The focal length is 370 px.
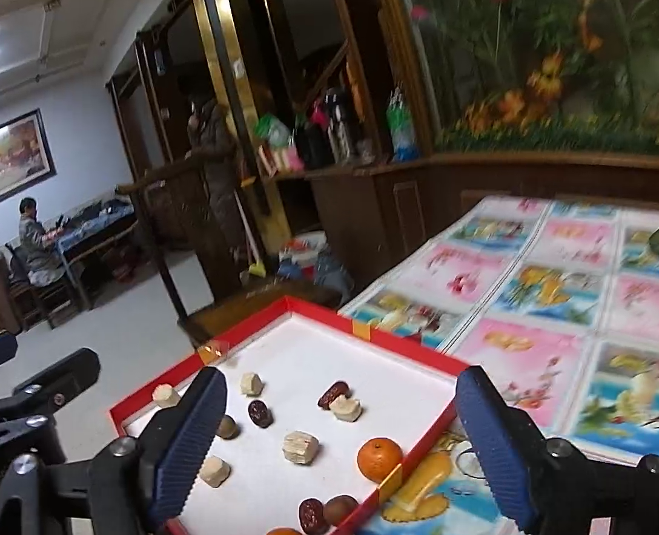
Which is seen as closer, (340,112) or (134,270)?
(340,112)

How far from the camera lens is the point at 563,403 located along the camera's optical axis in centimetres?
25.5

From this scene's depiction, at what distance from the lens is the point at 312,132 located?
1.793 m

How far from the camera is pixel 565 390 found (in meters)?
0.268

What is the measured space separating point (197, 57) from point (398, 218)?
421.7 cm

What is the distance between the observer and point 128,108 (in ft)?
13.902

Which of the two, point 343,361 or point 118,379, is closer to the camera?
point 343,361

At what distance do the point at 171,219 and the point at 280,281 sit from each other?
3.154 metres

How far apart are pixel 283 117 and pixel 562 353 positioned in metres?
2.227

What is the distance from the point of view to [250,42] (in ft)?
6.387

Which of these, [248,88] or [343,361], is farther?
[248,88]

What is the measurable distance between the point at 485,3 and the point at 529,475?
1576 millimetres

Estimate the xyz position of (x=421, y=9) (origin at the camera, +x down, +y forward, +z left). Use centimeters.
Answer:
(-111.0, 128.3, -38.3)

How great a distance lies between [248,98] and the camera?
81.00 inches

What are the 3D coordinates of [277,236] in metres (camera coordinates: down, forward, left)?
(-0.205, 2.428, 0.344)

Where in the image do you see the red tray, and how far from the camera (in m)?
(407, 461), 0.231 m

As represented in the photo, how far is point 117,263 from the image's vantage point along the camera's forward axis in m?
3.767

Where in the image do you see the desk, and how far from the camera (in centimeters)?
(646, 336), 27.7 centimeters

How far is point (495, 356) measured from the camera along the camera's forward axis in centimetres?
33.9
